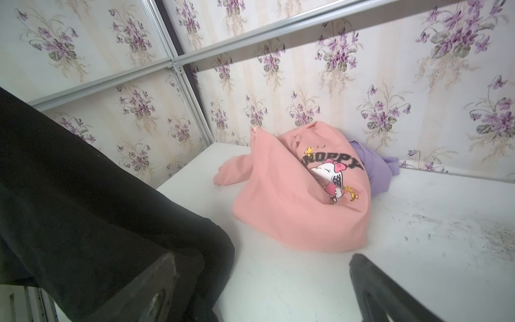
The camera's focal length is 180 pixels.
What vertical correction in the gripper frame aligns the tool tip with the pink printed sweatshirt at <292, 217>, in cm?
It's 18.4 cm down in the gripper's frame.

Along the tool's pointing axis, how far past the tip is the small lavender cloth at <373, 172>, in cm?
31.5 cm.

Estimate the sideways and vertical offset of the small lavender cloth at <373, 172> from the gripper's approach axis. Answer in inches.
Shift 11.0 in to the right and 5.4 in down.

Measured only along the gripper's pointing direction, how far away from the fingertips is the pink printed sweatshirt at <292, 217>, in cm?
22.5 cm from the fingertips.

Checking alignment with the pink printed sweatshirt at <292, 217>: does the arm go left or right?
Right, as far as I can tell.

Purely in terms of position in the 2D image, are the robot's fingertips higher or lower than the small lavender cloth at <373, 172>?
The robot's fingertips are lower in the 2D image.

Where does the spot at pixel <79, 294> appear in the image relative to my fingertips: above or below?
The spot at pixel <79, 294> appears below the fingertips in the image.

